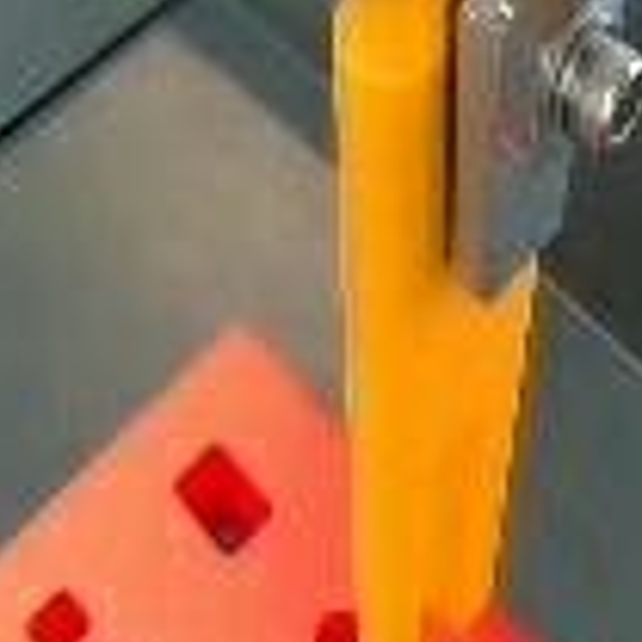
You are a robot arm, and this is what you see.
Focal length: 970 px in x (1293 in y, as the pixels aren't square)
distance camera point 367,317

~15.1 centimetres

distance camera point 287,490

~38.1 centimetres

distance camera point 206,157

~53.2 centimetres

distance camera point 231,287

~49.2 centimetres

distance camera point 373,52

~12.5 centimetres

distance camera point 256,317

~48.2 centimetres

